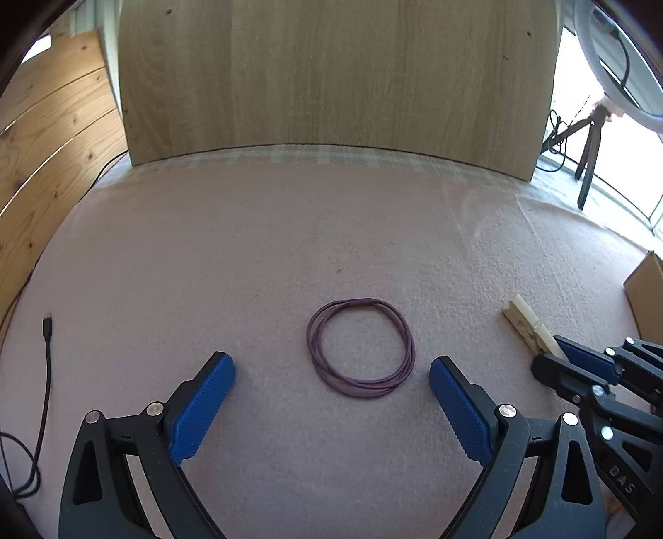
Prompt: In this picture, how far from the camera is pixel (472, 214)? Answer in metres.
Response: Around 0.189 metres

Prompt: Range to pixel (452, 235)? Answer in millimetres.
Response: Around 171 millimetres

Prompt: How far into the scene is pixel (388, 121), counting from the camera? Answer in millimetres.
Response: Around 226 millimetres

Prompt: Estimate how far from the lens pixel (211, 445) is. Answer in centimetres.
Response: Around 8.9 centimetres

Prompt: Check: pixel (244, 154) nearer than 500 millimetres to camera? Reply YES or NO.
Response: YES

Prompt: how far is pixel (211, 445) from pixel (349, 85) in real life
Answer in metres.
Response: Around 0.304 metres

